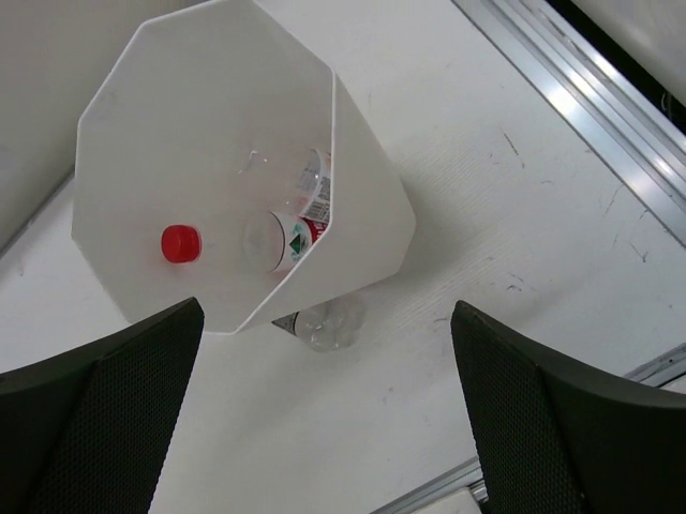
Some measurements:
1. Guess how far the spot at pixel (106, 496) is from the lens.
I'd estimate 91 millimetres.
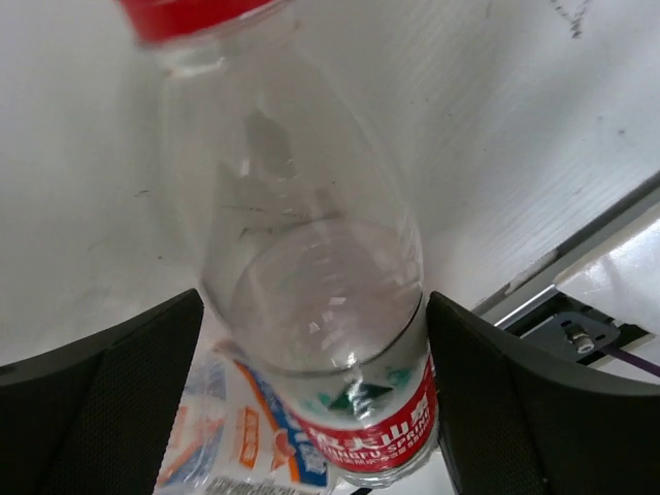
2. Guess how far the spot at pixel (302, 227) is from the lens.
I'd estimate 149 millimetres.
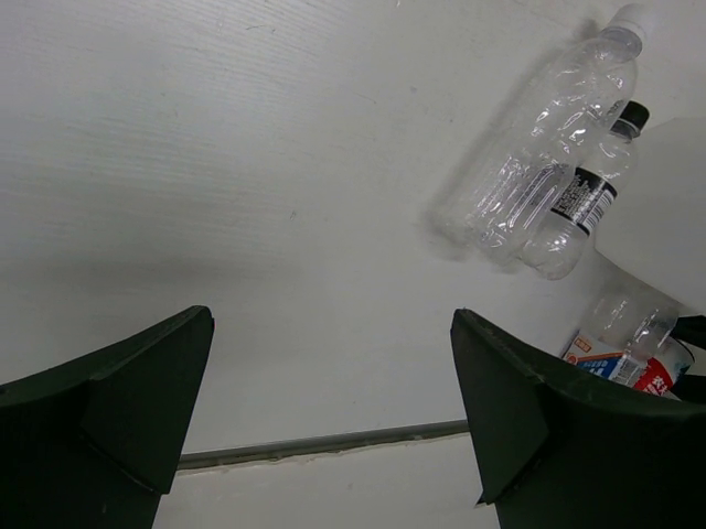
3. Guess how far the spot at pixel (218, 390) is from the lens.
I'd estimate 331 millimetres.
